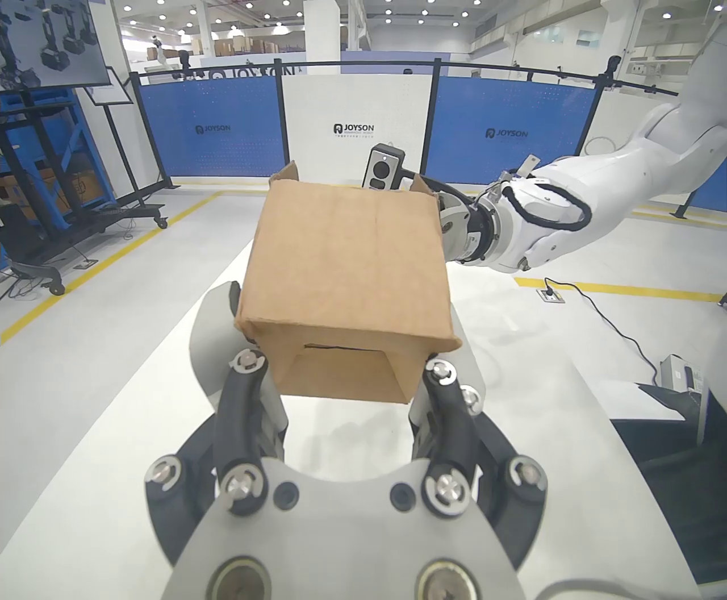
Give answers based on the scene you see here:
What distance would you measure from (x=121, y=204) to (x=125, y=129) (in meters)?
0.81

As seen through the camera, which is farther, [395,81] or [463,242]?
[395,81]

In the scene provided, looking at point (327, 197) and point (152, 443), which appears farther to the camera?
point (152, 443)

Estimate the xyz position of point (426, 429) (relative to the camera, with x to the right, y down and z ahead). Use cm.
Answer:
(2.6, 4.1, 8.9)

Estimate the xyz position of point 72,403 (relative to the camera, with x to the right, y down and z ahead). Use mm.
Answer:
(-1055, 377, 967)

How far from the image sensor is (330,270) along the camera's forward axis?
105 millimetres

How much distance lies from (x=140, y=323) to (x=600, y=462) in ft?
5.54

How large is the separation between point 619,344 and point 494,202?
156.9cm

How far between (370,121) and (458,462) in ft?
10.37

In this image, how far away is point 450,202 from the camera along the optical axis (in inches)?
9.45

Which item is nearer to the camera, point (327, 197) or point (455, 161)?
point (327, 197)

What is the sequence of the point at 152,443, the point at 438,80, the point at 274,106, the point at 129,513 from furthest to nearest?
1. the point at 274,106
2. the point at 438,80
3. the point at 152,443
4. the point at 129,513

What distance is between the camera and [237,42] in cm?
350.8

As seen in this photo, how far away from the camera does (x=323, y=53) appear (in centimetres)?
339.3

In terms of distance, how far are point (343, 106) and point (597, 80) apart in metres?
2.50

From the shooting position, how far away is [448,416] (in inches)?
3.11

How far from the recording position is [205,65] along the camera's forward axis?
2616 mm

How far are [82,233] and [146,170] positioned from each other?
1.53 meters

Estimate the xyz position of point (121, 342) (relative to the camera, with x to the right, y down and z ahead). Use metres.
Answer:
(-1.054, 0.175, 1.225)

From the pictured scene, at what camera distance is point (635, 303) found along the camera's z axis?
1499 millimetres

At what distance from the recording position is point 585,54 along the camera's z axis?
11.631 ft

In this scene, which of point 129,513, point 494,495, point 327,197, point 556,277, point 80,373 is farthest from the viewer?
point 556,277

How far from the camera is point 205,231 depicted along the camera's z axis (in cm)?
220.9
